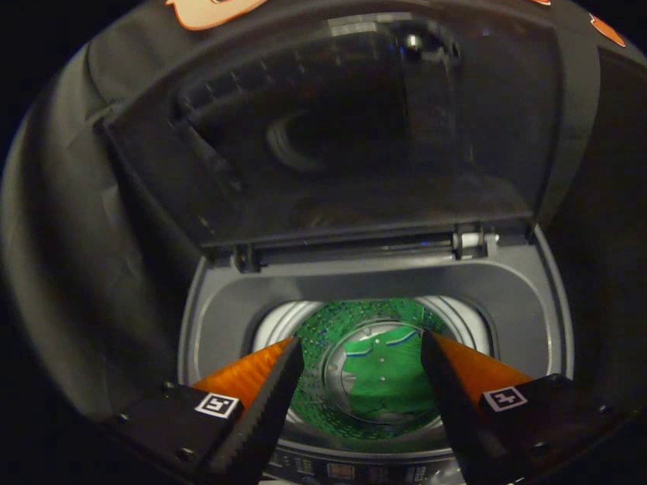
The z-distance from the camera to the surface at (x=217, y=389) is 8.5 cm.
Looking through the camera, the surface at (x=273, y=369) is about 11.0 cm away.
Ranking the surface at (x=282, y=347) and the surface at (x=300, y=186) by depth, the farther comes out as the surface at (x=300, y=186).
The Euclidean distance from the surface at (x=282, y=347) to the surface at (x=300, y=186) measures 15.5 cm.
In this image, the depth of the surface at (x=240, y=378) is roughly 9.7 cm.
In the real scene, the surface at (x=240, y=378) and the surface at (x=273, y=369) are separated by 1.9 cm, point to point.
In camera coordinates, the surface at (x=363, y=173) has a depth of 20.1 cm.
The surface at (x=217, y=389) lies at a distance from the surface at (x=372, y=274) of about 18.3 cm.
